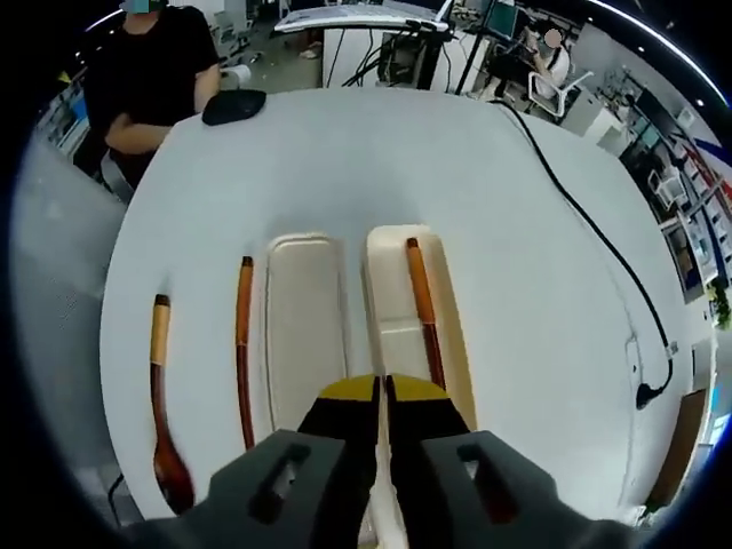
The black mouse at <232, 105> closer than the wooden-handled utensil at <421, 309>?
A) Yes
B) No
B
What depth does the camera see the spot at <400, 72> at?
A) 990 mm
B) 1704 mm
B
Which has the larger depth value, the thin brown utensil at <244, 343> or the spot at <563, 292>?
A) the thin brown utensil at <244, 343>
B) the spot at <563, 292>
B
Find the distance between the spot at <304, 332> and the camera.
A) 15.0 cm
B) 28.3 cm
A
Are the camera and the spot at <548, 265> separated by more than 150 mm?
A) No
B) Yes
B
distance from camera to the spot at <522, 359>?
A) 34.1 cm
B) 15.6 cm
B
